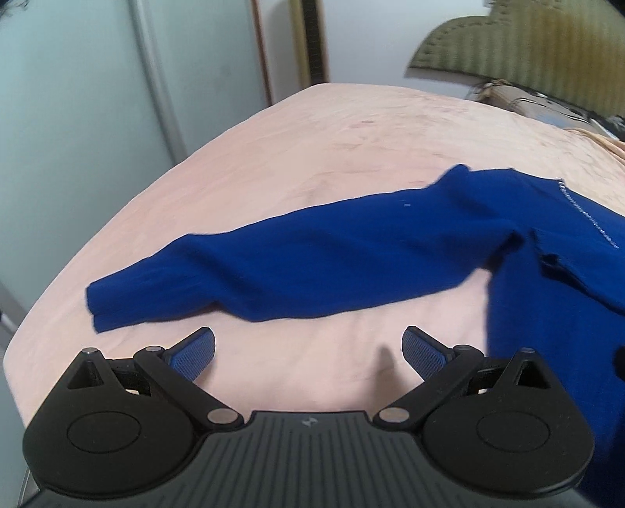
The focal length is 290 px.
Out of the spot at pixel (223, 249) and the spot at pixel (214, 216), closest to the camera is the spot at pixel (223, 249).
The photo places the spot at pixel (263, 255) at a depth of 22.3 centimetres.
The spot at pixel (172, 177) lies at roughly 35.3 centimetres from the camera.
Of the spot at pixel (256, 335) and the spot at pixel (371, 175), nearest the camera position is the spot at pixel (256, 335).
